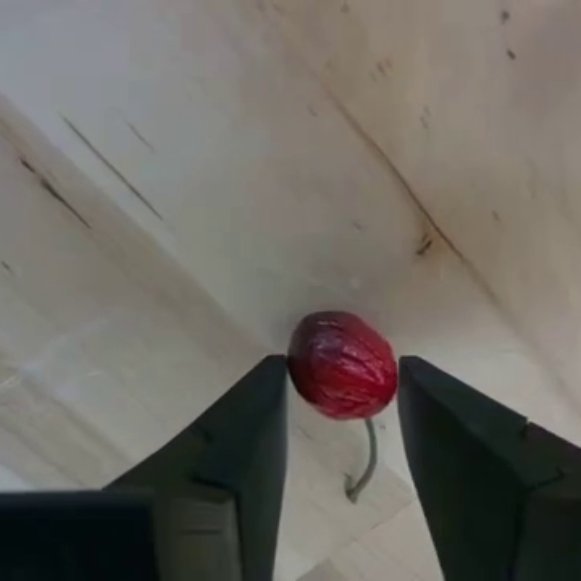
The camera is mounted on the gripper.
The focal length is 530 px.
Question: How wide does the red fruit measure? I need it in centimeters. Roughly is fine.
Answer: 2

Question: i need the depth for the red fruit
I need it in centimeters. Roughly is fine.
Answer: 10

